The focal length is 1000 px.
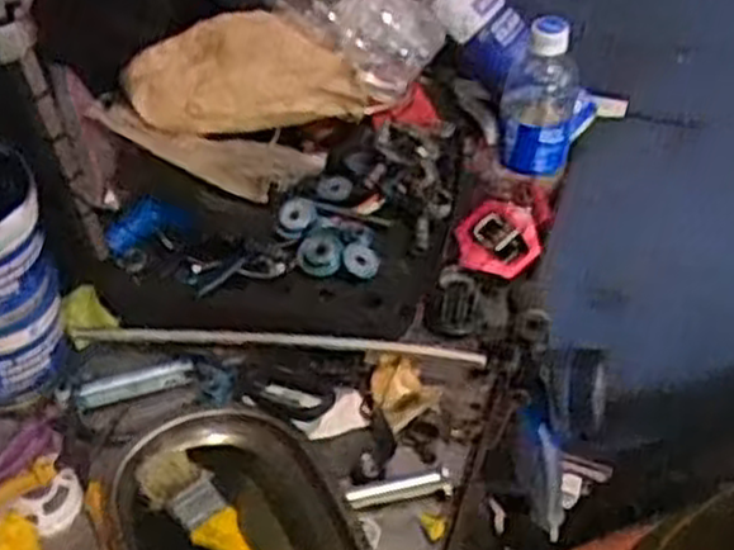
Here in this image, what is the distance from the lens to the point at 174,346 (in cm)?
78.4

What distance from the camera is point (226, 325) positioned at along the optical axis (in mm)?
793

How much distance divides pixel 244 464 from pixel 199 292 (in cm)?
15.5

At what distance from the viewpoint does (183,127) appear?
0.852 m

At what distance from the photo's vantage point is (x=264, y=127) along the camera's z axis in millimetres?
879

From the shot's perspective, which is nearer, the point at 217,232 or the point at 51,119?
the point at 51,119

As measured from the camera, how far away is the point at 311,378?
2.522 ft

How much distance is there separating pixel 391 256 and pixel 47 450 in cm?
30.5

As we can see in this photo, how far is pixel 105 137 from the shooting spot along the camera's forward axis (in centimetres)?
78.2

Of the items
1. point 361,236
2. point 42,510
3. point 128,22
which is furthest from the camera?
point 128,22

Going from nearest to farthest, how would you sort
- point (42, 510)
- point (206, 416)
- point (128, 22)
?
1. point (42, 510)
2. point (206, 416)
3. point (128, 22)

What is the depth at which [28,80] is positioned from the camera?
662 mm

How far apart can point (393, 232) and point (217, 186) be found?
5.76 inches

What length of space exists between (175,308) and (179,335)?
23 mm

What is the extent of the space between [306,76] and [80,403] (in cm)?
34.8

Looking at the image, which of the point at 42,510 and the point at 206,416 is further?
the point at 206,416

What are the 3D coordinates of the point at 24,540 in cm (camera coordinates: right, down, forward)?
(-23.2, 18.1, 65.3)

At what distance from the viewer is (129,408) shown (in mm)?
750

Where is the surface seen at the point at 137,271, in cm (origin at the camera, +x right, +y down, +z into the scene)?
(-18.5, -0.3, 79.9)

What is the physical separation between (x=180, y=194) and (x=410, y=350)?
22.4cm

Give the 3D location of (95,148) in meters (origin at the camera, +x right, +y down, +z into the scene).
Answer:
(-0.214, -0.100, 0.781)

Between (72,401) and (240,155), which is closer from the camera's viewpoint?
(72,401)

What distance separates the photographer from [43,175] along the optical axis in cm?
71.7
